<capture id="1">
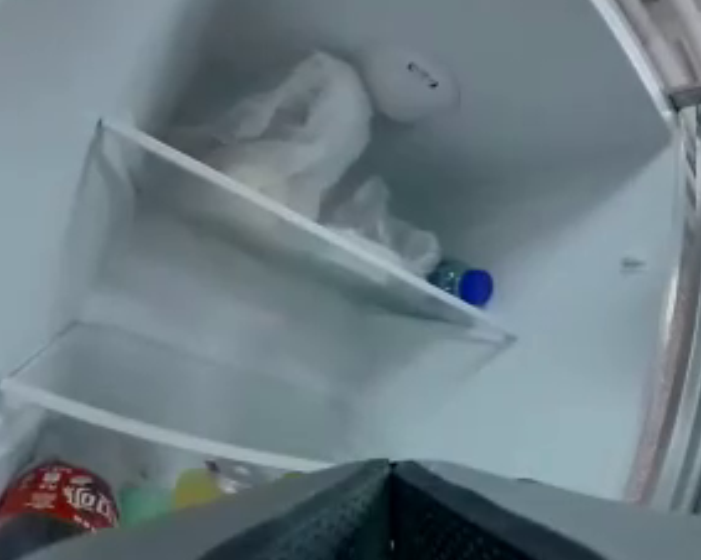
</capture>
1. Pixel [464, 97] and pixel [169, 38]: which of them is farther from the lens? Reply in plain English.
I think pixel [464, 97].
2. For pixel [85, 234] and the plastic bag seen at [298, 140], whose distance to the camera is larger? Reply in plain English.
The plastic bag seen at [298, 140].
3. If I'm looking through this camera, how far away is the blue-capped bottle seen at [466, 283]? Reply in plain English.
Estimated at 0.406 meters.
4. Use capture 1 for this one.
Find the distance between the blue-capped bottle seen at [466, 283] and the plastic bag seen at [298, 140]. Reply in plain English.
Around 0.238 meters.
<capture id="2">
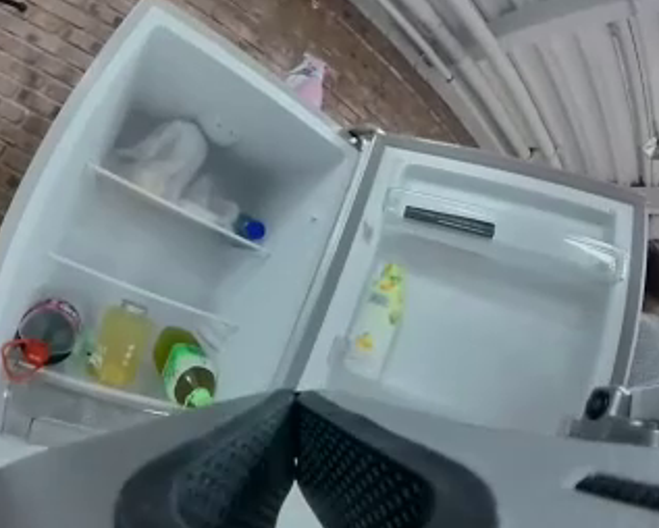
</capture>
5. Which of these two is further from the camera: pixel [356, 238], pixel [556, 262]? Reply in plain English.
Pixel [356, 238].
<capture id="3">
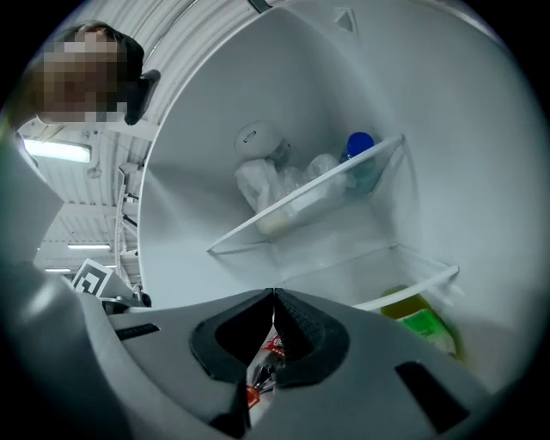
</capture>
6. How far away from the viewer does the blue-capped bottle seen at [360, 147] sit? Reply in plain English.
Around 0.165 meters.
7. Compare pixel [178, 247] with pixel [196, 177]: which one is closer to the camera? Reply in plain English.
I'd say pixel [178, 247].
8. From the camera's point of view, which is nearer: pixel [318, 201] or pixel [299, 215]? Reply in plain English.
Pixel [318, 201] sits closer.
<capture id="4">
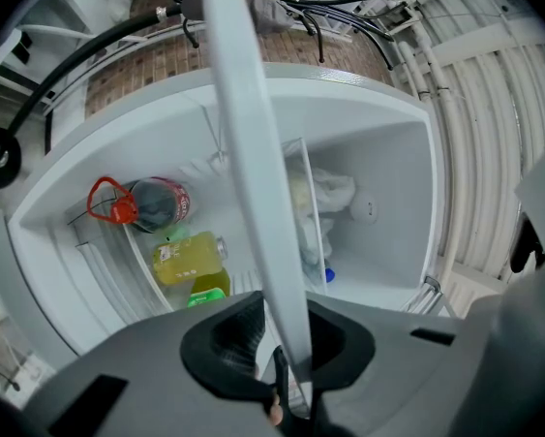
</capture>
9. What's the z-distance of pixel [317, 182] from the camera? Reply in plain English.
Somewhere near 0.429 meters.
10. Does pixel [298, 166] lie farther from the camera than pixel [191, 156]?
yep
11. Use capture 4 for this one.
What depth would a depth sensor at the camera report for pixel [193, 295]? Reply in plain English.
Estimated at 0.352 meters.
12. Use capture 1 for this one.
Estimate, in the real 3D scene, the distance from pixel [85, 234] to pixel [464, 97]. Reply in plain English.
It comes to 0.395 meters.
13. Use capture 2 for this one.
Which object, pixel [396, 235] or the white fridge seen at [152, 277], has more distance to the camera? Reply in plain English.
The white fridge seen at [152, 277] is the more distant one.
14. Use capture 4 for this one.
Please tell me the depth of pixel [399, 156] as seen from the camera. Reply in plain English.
It's 0.265 meters away.
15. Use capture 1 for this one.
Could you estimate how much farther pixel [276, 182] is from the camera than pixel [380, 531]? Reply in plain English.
by 0.277 meters
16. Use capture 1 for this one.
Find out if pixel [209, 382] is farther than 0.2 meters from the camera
yep
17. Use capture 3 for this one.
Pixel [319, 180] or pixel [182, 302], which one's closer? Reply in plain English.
Pretty sure it's pixel [319, 180].
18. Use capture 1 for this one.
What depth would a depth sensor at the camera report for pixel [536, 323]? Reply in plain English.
Pixel [536, 323] sits about 0.368 meters away.
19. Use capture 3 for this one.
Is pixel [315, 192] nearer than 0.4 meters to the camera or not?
yep
